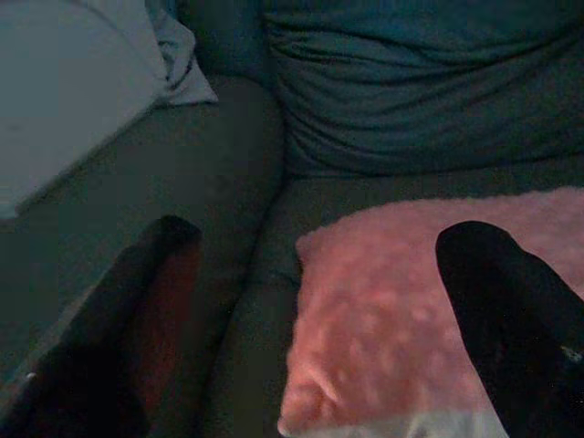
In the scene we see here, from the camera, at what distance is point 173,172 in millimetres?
356

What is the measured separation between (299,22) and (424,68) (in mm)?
193

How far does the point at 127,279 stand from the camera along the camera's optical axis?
0.224 ft

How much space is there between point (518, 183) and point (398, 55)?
238mm

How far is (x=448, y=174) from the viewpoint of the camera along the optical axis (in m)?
0.537

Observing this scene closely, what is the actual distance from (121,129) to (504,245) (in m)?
0.396

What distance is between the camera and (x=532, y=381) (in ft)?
0.207

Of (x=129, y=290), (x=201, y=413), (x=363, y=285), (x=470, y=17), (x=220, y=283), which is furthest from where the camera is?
(x=470, y=17)

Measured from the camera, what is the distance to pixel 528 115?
532 mm

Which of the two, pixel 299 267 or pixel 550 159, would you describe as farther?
pixel 550 159

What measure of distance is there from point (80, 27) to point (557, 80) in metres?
0.604

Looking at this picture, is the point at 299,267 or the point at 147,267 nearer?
the point at 147,267

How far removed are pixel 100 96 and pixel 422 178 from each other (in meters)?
0.419

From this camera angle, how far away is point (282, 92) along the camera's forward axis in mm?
593

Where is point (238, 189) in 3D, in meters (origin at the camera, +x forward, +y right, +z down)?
(0.425, -0.063, -0.036)

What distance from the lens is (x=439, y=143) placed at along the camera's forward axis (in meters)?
0.544

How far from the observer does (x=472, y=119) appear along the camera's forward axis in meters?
0.533

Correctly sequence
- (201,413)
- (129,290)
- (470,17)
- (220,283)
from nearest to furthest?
(129,290), (201,413), (220,283), (470,17)

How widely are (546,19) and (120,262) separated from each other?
63.9 cm

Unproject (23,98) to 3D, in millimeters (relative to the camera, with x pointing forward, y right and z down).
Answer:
(299, -217, -99)

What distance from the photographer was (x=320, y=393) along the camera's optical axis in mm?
173

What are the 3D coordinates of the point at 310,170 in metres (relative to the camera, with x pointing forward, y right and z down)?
(0.596, 0.026, -0.080)
